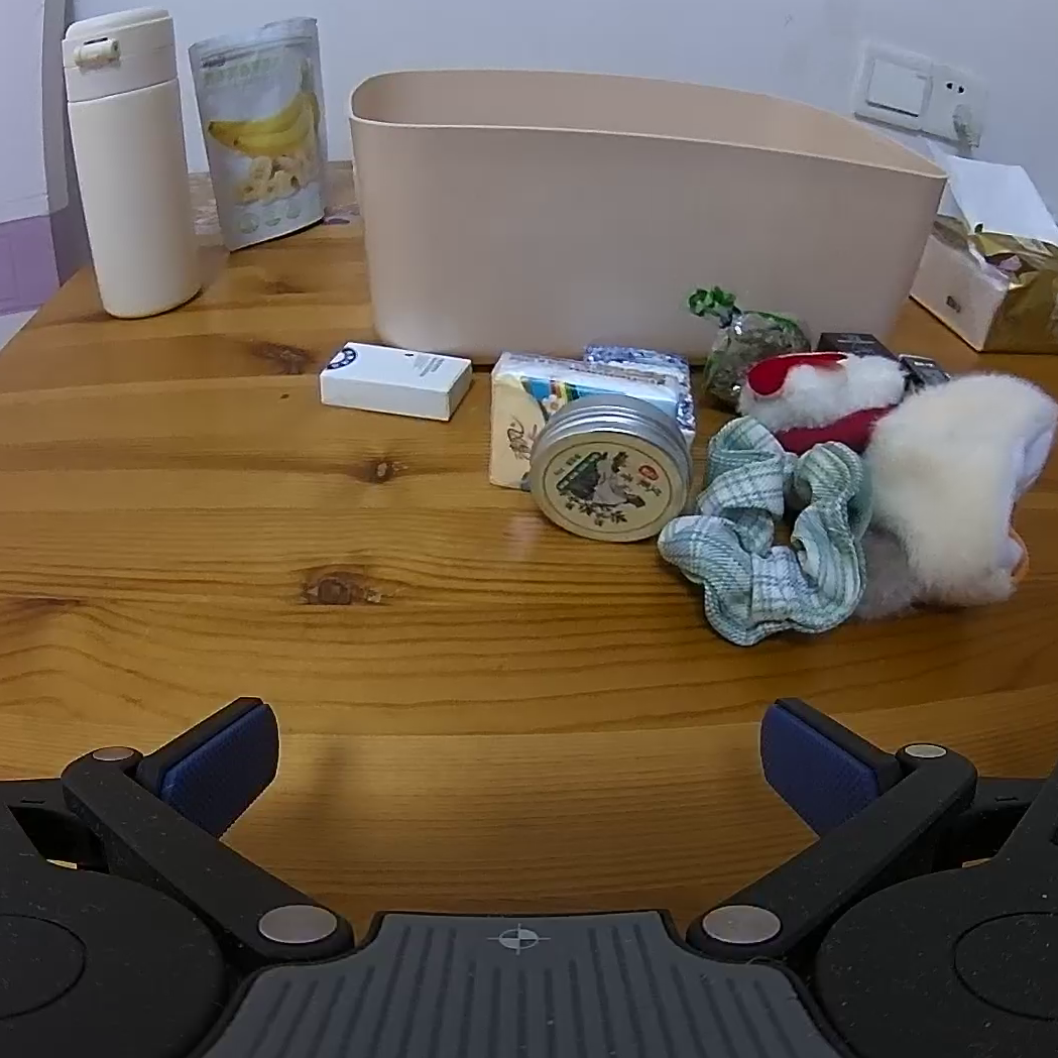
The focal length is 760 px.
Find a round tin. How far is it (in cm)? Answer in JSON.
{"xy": [609, 463], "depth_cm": 23.8}
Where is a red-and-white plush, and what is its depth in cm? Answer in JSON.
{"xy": [811, 399], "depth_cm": 26.3}
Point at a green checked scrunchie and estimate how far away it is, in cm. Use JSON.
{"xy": [760, 590], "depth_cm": 21.9}
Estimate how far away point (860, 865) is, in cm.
6.8
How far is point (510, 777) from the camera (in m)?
0.194
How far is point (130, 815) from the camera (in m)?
0.078
